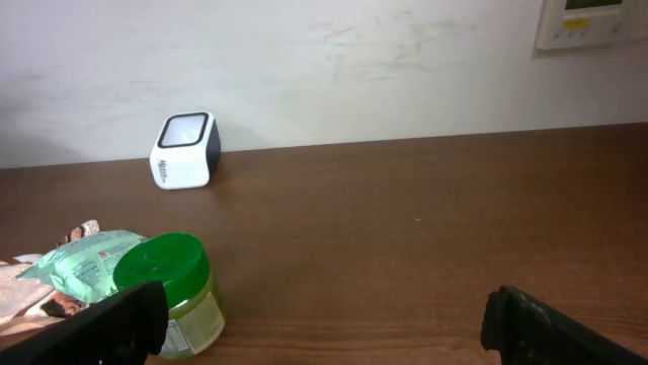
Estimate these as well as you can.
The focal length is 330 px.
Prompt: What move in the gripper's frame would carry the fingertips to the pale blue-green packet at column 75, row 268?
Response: left by 21.9 cm, then down by 11.9 cm, then forward by 15.7 cm

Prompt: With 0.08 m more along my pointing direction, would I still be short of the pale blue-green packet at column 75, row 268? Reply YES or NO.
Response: YES

